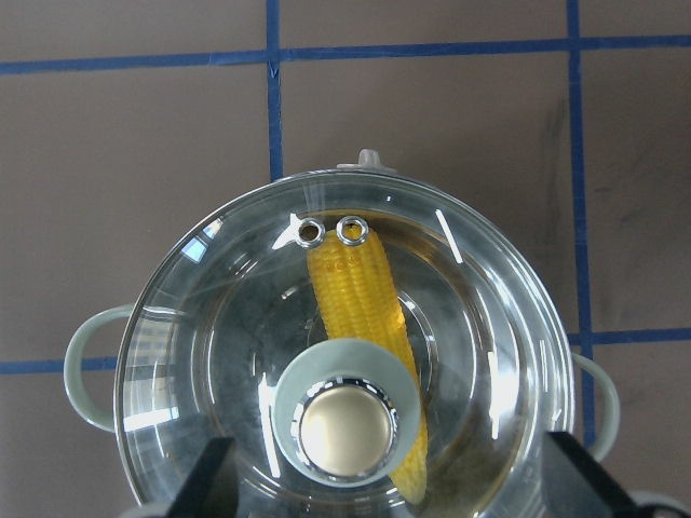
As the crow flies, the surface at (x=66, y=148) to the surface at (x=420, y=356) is 32.0 cm.
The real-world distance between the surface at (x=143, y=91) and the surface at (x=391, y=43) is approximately 20.2 cm.
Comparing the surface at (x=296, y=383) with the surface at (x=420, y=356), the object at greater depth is the surface at (x=420, y=356).
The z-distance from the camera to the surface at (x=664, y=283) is 40.3 cm.
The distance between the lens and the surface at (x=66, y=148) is 39.6 cm.
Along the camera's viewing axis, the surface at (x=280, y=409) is 22.1 cm out.
